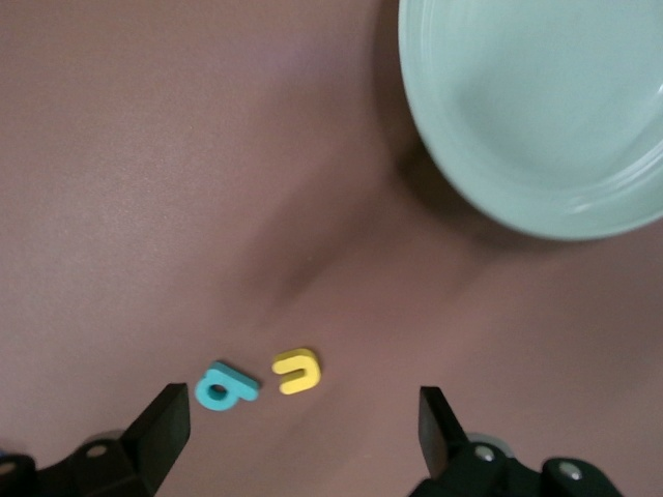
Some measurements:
- Depth reading at the point at (246,57), in inches? No need to be exact.
- about 7 inches
- what depth is the green plate at (539,115) at
[inches] No need to be exact.
- about 8 inches
- Let me know the depth of the point at (442,90). [inches] No need to be exact.
- about 8 inches
- distance camera the point at (21,124)
[inches] No need to be exact.
- about 7 inches
- The point at (636,173) is it farther from camera than the point at (418,48)? Answer yes or no.
- yes
- At what distance from the camera does the point at (490,167) appear, in inches? No need to be exact.
- about 8 inches
